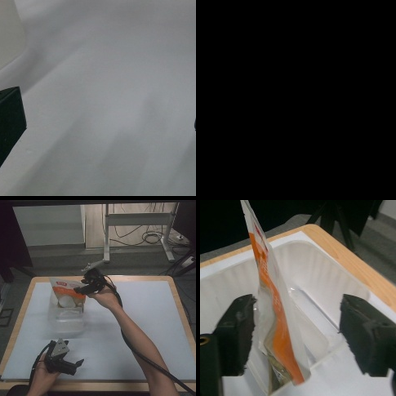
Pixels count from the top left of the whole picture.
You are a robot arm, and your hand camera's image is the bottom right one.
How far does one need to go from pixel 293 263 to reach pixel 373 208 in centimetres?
164.3

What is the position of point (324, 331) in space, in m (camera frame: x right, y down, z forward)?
(0.039, 0.051, 0.270)

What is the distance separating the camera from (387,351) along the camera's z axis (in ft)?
0.24

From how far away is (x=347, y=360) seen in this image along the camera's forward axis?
0.793 ft

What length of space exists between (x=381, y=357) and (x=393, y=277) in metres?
1.30

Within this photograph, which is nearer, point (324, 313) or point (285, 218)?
point (324, 313)

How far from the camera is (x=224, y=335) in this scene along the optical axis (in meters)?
0.07

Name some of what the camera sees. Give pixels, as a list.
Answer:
- pouch [266,277]

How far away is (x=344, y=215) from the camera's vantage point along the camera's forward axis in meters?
1.27

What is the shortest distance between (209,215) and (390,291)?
3.551 feet

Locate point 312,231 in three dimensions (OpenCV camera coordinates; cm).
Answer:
(3.5, -16.7, 44.8)

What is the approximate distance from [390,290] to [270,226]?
1.18 metres

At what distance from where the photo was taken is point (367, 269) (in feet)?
1.23

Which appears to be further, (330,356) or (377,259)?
(377,259)

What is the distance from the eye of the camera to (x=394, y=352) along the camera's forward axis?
0.235 ft

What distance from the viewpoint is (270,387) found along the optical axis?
202mm

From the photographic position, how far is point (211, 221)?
1.04 metres

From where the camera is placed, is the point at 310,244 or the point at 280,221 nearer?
the point at 310,244
